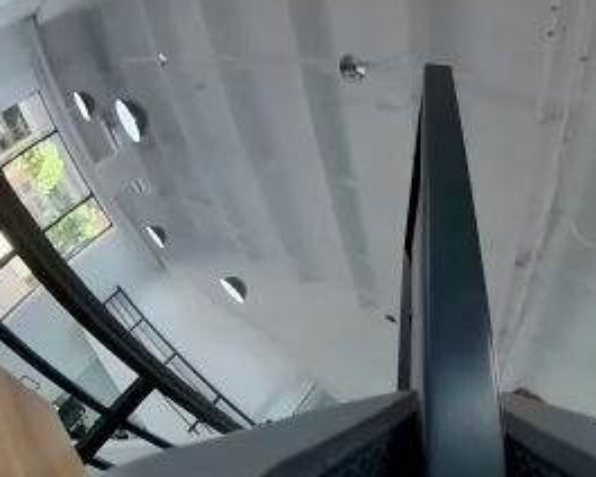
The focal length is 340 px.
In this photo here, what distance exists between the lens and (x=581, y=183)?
6.533ft

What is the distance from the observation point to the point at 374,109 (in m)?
3.290

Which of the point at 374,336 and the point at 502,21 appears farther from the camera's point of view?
the point at 374,336

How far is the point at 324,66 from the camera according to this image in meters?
3.422

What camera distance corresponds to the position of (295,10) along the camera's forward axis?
3258 millimetres

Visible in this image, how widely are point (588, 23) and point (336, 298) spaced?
556.6 cm

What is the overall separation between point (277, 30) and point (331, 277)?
13.414 ft

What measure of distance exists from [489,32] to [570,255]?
2.135 metres

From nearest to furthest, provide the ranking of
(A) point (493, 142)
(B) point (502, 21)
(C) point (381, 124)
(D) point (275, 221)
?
(B) point (502, 21), (A) point (493, 142), (C) point (381, 124), (D) point (275, 221)

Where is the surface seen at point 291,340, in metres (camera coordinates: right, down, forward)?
(-0.215, 2.254, 7.726)

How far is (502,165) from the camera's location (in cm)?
251.4

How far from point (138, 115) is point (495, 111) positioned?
3.959 metres

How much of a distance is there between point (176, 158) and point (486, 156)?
19.929 ft

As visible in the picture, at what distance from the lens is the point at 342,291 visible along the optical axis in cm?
607.6

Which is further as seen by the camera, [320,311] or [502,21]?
[320,311]

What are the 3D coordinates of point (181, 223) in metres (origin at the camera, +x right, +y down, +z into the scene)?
(-2.740, -0.325, 8.453)

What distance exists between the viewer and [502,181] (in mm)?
2601

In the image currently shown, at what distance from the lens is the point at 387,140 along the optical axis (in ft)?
11.191

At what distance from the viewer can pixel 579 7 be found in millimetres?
1329

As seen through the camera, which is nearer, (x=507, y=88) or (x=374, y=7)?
(x=507, y=88)

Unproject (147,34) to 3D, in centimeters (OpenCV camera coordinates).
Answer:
(-275.9, -328.7, 552.5)

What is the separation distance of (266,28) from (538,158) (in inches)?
131.90

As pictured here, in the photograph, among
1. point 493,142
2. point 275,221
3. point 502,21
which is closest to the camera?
point 502,21
